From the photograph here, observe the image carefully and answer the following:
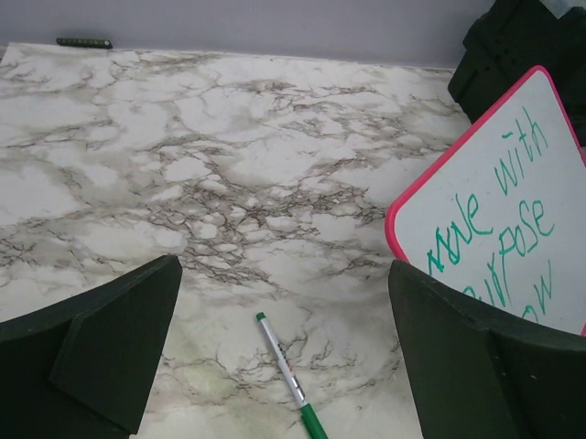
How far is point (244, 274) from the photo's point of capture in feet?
1.34

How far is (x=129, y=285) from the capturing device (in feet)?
0.35

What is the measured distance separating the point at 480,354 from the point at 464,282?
0.25 metres

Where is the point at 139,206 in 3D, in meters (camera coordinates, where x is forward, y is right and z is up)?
(0.431, -0.188, 0.021)

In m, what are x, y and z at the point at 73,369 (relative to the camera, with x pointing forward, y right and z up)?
(0.080, -0.050, -0.033)

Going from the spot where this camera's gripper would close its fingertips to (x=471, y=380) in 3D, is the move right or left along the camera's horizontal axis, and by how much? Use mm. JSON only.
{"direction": "right", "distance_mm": 46}

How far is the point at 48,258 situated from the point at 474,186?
0.44 meters

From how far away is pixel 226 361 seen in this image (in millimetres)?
356

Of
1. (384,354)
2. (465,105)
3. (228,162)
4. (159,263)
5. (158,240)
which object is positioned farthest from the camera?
(465,105)

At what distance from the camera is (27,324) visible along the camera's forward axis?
7.8cm

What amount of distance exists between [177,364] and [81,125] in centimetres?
34.8

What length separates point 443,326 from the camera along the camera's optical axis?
95 millimetres

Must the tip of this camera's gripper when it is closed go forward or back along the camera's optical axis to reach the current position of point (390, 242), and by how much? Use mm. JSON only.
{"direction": "forward", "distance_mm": 120}

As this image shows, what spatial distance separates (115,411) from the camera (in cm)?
9.9

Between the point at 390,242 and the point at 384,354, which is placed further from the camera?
the point at 384,354

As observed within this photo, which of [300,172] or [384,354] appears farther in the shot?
[300,172]

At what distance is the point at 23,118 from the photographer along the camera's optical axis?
47.3 cm

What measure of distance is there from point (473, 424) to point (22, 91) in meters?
0.64

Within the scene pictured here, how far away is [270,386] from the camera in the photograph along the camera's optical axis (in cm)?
35.1

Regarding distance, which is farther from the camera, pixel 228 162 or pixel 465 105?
pixel 465 105

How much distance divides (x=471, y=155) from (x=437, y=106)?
0.34 metres

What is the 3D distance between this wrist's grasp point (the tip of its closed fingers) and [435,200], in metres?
0.20

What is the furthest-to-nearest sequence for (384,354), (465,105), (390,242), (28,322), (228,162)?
(465,105) → (228,162) → (384,354) → (390,242) → (28,322)

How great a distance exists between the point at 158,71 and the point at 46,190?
25.7 cm

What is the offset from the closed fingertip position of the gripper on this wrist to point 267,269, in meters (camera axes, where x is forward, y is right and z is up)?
(0.266, -0.026, -0.034)

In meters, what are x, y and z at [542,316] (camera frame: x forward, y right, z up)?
(0.364, 0.254, -0.096)

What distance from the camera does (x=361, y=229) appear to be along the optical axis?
0.47 meters
